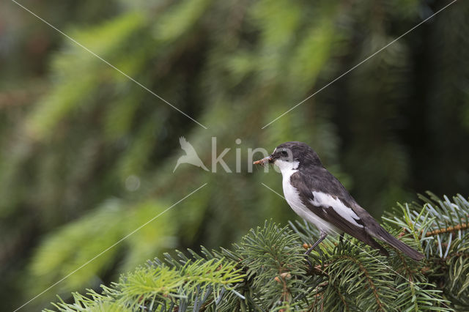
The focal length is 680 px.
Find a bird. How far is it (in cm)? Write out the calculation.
Position in the image: (327, 200)
Edge pixels: (272, 153), (419, 260)
Size in pixels = √((419 - 272)² + (260 - 153)²) = 182 px
Physical size ≈ 11.3 cm
Depth = focal length · physical size / size in pixels = 680 · 11.3 / 182 = 42.2 cm
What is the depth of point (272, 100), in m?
0.50
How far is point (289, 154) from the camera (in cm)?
45.9
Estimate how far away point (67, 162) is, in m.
0.60
